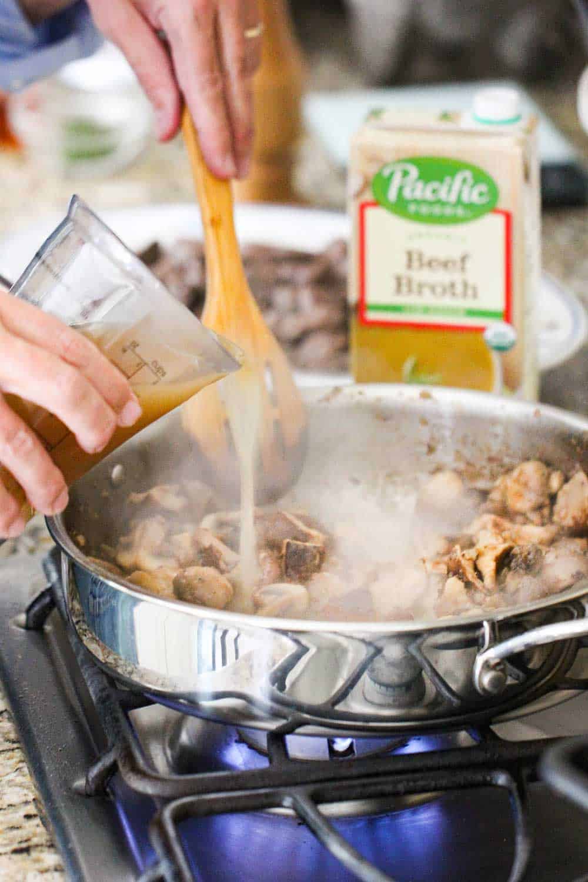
**How wide is the wooden spoon from the gripper's point of view?**
6.2 centimetres.

**Find the depth of the wooden spoon.**
91.2 centimetres.

**Does the beef broth carton or the sliced mushroom at (203, 587) sit farther from the camera?**
The beef broth carton.

